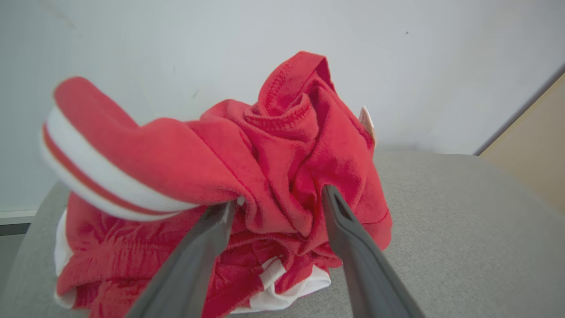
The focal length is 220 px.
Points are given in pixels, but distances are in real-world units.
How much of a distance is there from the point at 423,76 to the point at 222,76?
1.319 feet

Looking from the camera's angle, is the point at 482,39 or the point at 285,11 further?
the point at 482,39

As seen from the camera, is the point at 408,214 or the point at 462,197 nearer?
the point at 408,214

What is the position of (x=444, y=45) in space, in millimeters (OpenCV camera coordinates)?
(312, -250, 394)

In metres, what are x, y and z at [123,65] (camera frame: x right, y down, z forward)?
(-0.212, -0.151, 0.285)

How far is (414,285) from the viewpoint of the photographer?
17.6 cm

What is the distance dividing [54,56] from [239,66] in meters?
0.235

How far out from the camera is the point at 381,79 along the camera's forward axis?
0.413 metres

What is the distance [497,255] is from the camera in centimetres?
22.6

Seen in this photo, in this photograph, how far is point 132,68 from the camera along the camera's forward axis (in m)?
0.290

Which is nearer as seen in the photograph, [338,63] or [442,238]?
[442,238]

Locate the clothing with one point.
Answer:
(282,145)

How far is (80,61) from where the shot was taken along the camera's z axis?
268 millimetres

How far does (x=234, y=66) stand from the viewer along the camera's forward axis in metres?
0.326

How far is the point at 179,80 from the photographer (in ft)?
1.044

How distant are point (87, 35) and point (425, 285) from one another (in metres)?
0.454

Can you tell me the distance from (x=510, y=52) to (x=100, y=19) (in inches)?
30.00

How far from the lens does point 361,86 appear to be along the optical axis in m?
0.412
